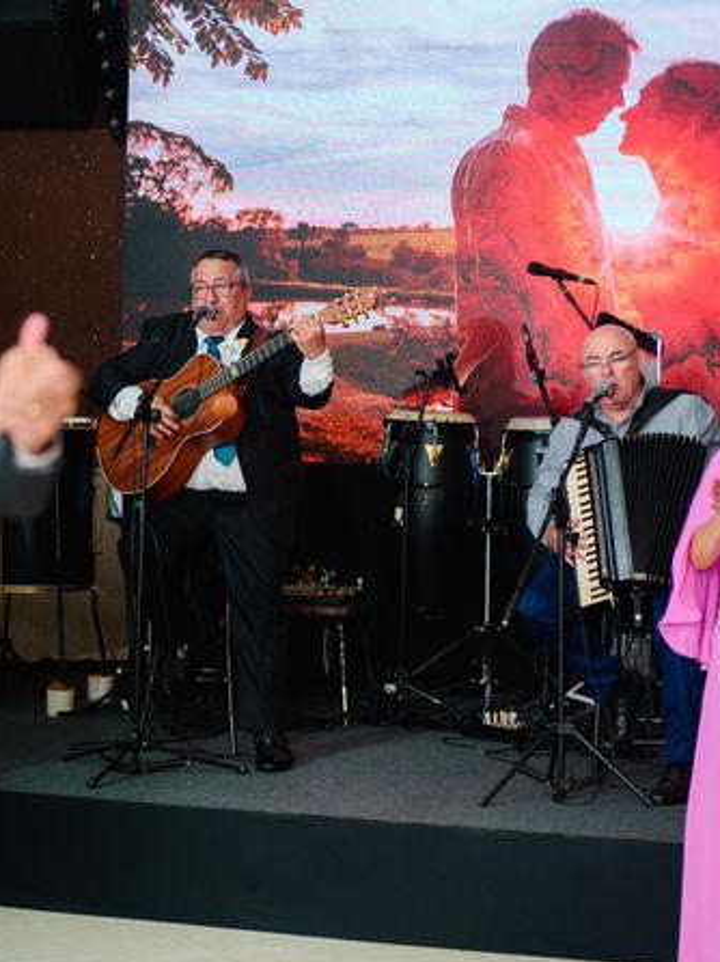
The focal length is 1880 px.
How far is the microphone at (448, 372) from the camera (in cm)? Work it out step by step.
Opposite edges: (452, 350), (459, 394)
Actual span across the line of sight ≈ 17.4 cm
Span in pixels = √((459 − 452)² + (394 − 350)²) = 45 px
Depth = focal length × actual span / span in pixels = 1880 × 17.4 / 45 = 726.9 cm
